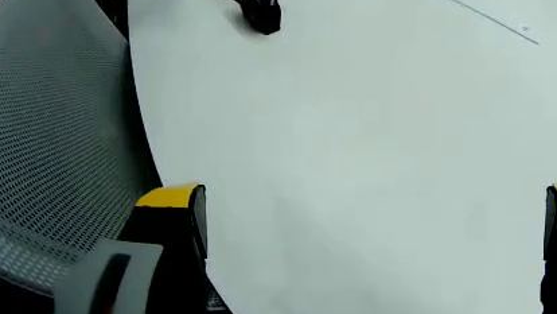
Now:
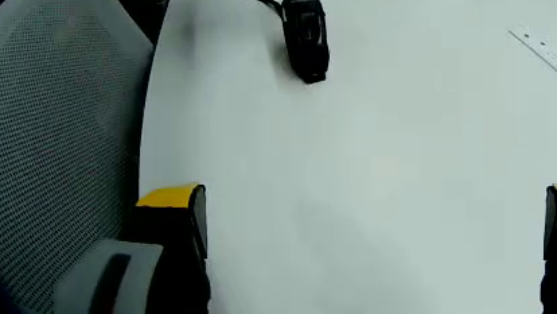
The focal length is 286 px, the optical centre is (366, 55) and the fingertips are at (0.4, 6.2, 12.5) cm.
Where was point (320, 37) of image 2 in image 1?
out of view
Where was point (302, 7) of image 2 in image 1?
out of view
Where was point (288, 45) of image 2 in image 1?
[246, 12]
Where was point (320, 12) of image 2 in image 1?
out of view
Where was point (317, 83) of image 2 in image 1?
[275, 36]
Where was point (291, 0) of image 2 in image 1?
out of view
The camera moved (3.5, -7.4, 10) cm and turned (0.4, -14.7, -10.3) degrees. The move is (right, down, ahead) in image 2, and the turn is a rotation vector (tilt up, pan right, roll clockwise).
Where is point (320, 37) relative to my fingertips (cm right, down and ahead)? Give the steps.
Same point in image 1: out of view, so can't triangulate
Depth by eye: about 31.2 cm
Right of the camera = (x - centre x) * depth / focal length = (320 - 366) * 31.2 / 286 = -5.0 cm
Down from the camera = (y - centre y) * depth / focal length = (37 - 55) * 31.2 / 286 = -2.0 cm
Offset = (right, down, depth) - fingertips = (-5.0, -2.0, 31.2) - (0.4, 6.2, 12.5) = (-5.4, -8.2, 18.7) cm
Would closing now pinch that exact spot? no
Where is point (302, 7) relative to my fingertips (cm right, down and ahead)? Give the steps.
Same point in image 1: out of view, so can't triangulate
Depth by eye: about 30.5 cm
Right of the camera: about -7.1 cm
Down from the camera: about -5.3 cm
Offset = (right, down, depth) - fingertips = (-7.1, -5.3, 30.5) - (0.4, 6.2, 12.5) = (-7.5, -11.5, 18.0) cm
Would closing now pinch that exact spot? no
